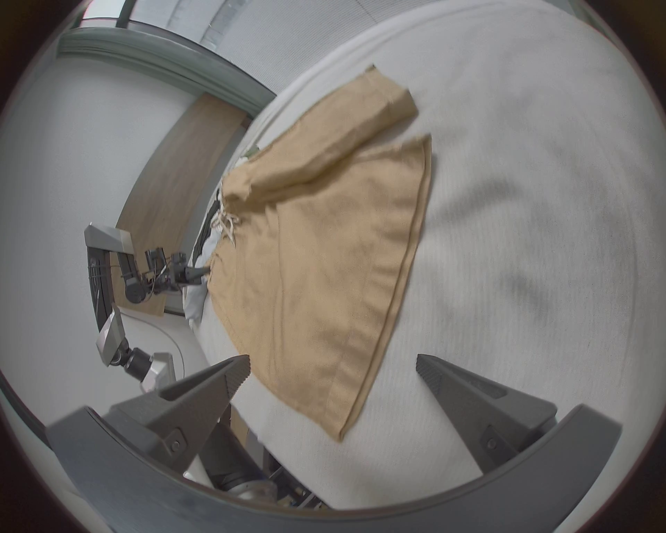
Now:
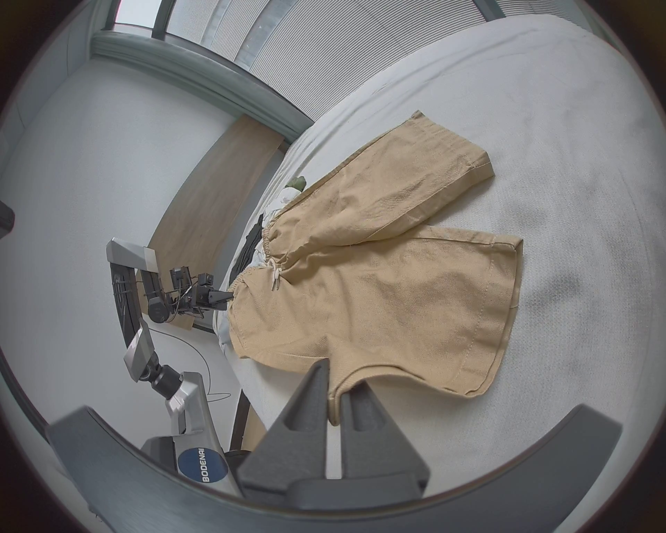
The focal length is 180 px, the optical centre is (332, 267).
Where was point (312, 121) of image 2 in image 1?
[275, 94]
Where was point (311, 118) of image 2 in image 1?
[274, 92]
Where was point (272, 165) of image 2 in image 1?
[234, 142]
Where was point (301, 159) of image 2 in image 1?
[260, 131]
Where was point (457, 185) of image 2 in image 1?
[374, 120]
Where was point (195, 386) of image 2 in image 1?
[164, 365]
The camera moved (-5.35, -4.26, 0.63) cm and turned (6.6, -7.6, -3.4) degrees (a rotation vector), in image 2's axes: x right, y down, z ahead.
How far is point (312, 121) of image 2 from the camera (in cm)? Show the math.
In image 1: (275, 94)
Lens distortion: too large to triangulate
Estimated depth ≈ 110.0 cm
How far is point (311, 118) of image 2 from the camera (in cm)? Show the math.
In image 1: (274, 92)
Lens distortion: too large to triangulate
Estimated depth ≈ 111.7 cm
